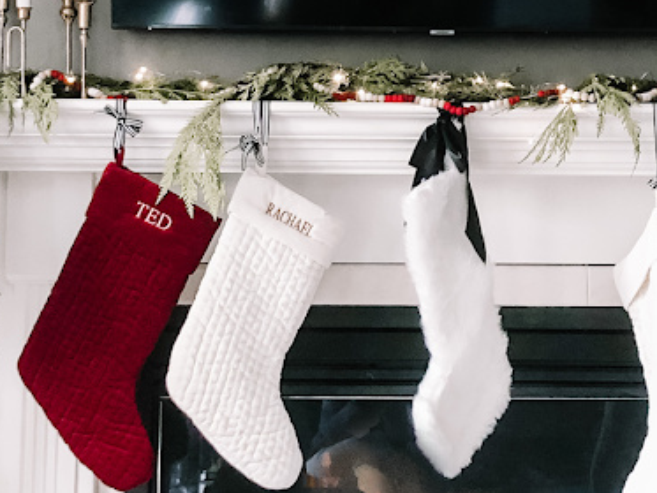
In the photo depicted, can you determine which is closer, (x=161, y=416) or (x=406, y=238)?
(x=406, y=238)

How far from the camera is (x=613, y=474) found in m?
1.87

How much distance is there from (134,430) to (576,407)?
750 millimetres

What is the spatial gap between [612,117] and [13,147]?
3.08 ft

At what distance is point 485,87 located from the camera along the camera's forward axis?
169 centimetres

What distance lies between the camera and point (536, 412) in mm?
1880

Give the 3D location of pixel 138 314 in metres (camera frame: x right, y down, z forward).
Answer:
(-0.28, 0.10, 1.65)

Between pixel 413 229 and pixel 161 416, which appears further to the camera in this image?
pixel 161 416

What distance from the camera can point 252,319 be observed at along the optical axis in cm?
165

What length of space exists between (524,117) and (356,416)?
1.97ft

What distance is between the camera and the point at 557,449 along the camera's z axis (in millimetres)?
1882

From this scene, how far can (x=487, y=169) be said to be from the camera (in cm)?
171

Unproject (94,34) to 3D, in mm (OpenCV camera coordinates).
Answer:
(-402, -367, 1910)

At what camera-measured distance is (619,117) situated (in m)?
1.62

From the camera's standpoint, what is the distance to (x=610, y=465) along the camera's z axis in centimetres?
187

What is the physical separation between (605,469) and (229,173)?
820mm

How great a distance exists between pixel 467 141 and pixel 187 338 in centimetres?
52

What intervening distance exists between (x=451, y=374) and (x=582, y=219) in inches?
15.1

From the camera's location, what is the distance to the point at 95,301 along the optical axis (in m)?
1.65

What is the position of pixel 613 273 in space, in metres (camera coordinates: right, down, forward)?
(0.46, 0.04, 1.72)
